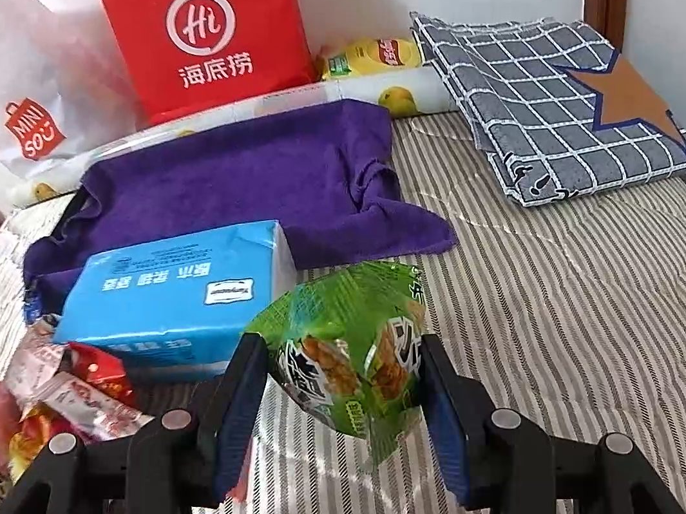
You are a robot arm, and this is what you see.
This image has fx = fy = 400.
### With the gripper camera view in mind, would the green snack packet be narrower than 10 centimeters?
Yes.

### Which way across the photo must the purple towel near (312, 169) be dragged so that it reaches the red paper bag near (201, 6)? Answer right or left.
Left.

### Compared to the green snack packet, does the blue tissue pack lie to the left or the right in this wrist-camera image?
Left.

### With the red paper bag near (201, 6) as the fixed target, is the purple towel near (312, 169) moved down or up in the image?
Up.

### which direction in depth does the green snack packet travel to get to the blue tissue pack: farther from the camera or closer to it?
Farther.

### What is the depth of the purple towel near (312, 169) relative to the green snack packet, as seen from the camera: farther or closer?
Farther.

